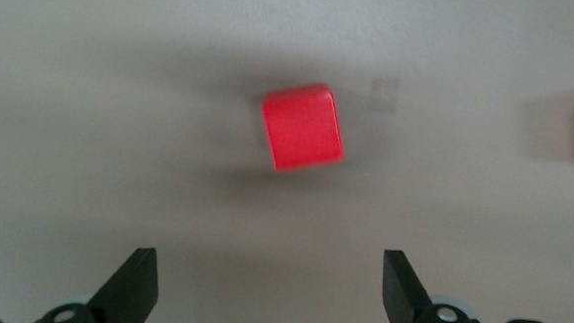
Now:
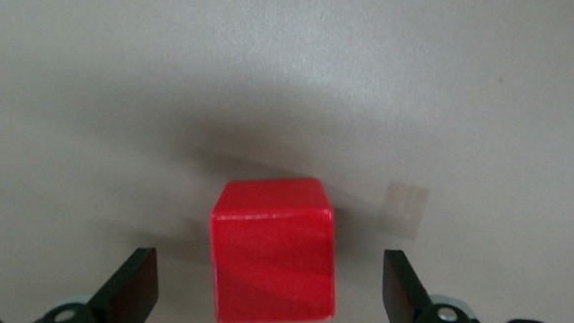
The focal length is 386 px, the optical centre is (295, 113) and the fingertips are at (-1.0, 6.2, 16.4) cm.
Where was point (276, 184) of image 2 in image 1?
[298, 89]
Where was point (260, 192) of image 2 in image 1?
[288, 92]
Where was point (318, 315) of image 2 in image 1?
[333, 157]
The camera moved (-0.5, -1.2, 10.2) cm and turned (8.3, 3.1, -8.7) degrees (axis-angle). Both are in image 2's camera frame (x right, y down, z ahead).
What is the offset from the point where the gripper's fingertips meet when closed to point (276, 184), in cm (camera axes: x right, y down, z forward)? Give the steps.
Match in image 1: (298, 89)
Lens distortion: small
With the camera's turn undone = (298, 89) rotated by (-8.3, -3.1, 8.7) degrees = (276, 144)
Disparity in y = 144 - 184 = -40 px
Pixels from centre = 144 - 113 = 31 px
Depth = (focal length × move down - pixels from centre × move ahead) / disparity = (386 × (-1.2) - 31 × 10.2) / (-40) = (-463.2 - 316.2) / (-40) = -779.4 / (-40) = 19.5 cm
Right of the camera = (x - centre x) × depth / focal length = (276 - 295) × 19.5 / 386 = -1.0 cm
Down from the camera = (y - centre y) × depth / focal length = (184 - 113) × 19.5 / 386 = 3.6 cm
Offset = (right, down, depth) - fingertips = (-1.0, 3.6, 19.5) - (-1.0, 6.2, 16.4) = (0.0, -2.6, 3.1) cm
Is that point where the fingertips would close? no
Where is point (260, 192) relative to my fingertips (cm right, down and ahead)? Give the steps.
Match in image 1: (288, 92)
Lens distortion: small
With the camera's turn undone = (288, 92) rotated by (-8.3, -3.1, 8.7) degrees = (266, 145)
Disparity in y = 145 - 192 = -47 px
Pixels from centre = 145 - 113 = 32 px
Depth = (focal length × move down - pixels from centre × move ahead) / disparity = (386 × (-1.2) - 32 × 10.2) / (-47) = (-463.2 - 326.4) / (-47) = -789.6 / (-47) = 16.8 cm
Right of the camera = (x - centre x) × depth / focal length = (260 - 295) × 16.8 / 386 = -1.5 cm
Down from the camera = (y - centre y) × depth / focal length = (192 - 113) × 16.8 / 386 = 3.4 cm
Offset = (right, down, depth) - fingertips = (-1.5, 3.4, 16.8) - (-1.0, 6.2, 16.4) = (-0.5, -2.8, 0.4) cm
Is that point where the fingertips would close? no
